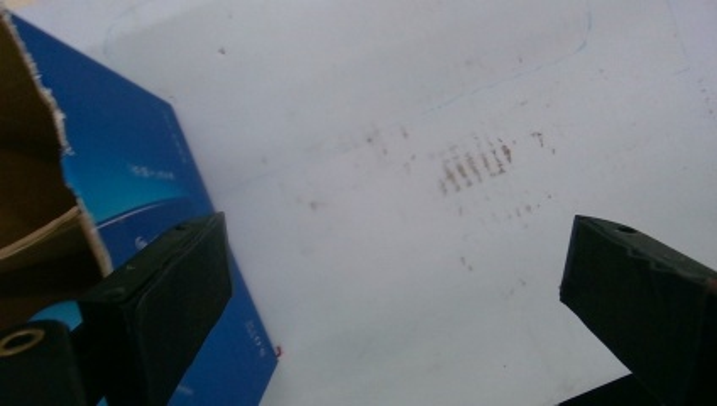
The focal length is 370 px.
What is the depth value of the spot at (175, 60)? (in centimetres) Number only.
31.8
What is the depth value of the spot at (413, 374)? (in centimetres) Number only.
33.6
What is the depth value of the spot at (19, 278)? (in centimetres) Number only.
22.3
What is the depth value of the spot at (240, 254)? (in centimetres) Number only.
32.5
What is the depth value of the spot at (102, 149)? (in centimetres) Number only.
18.7
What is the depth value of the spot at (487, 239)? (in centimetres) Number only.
33.5
